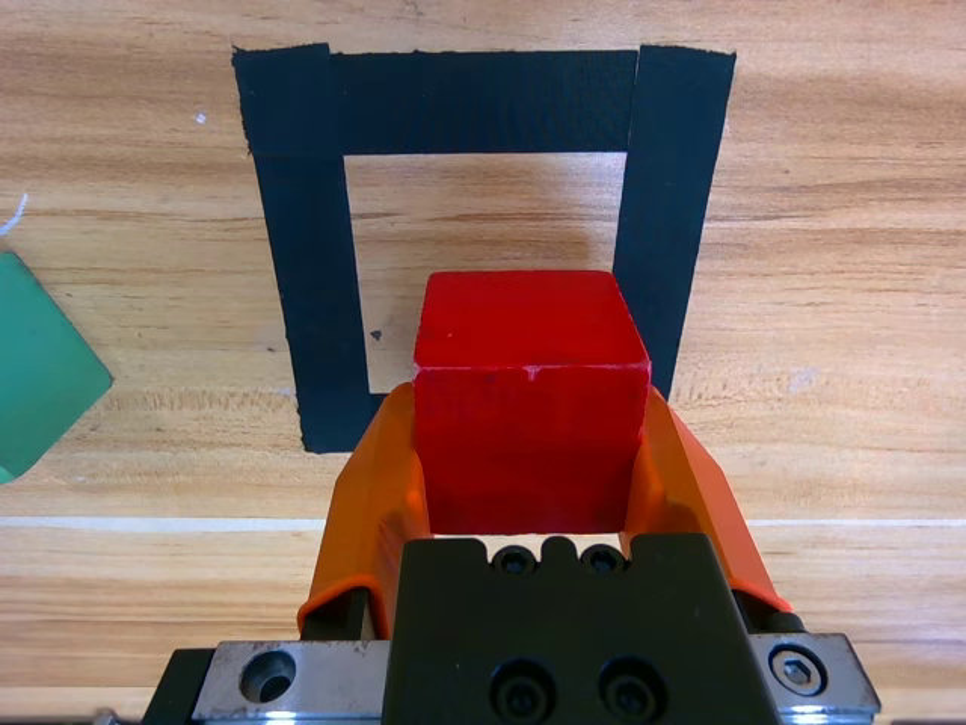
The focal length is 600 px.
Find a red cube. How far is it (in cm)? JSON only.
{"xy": [535, 366], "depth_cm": 10.1}
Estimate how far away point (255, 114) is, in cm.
12.6
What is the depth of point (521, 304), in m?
0.12
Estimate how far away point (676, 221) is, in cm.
13.8
